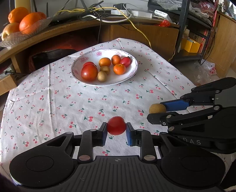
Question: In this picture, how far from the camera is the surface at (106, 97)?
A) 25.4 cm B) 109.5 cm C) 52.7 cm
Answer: A

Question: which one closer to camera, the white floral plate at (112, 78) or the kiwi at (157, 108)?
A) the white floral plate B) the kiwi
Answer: B

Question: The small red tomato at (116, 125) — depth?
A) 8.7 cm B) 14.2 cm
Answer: B

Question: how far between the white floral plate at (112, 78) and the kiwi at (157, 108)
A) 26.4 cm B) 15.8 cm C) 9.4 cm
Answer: B

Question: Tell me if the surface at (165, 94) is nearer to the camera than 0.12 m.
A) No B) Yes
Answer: A

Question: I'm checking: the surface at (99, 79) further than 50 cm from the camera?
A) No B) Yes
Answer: A

